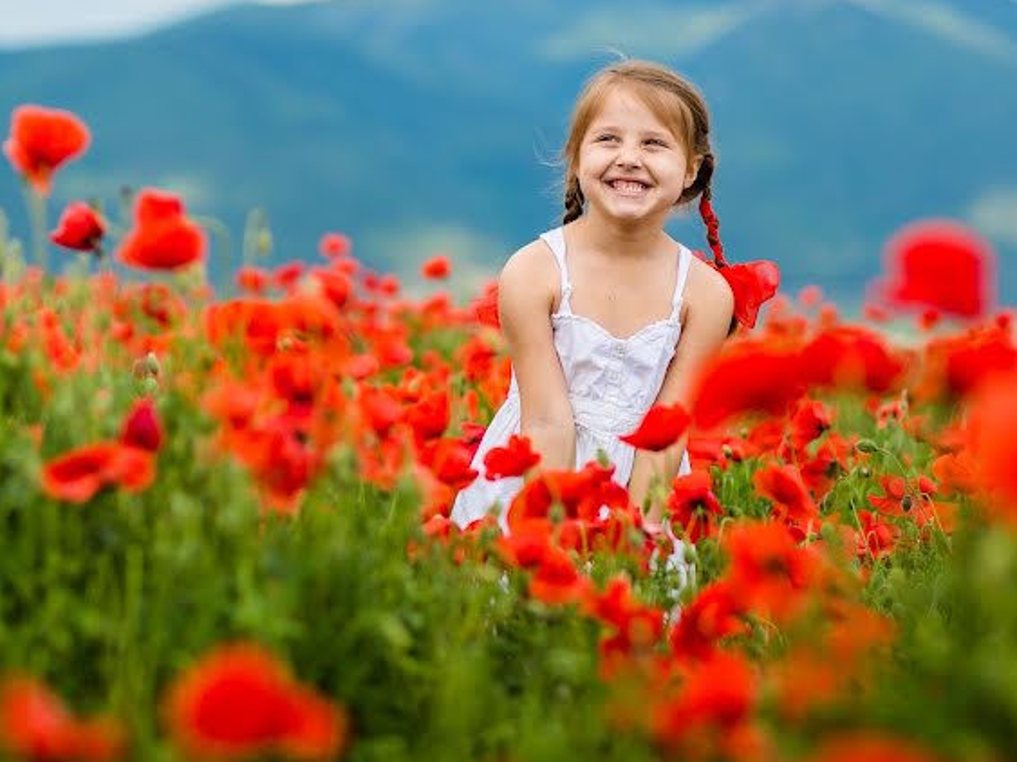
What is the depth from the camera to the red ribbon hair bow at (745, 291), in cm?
447.3
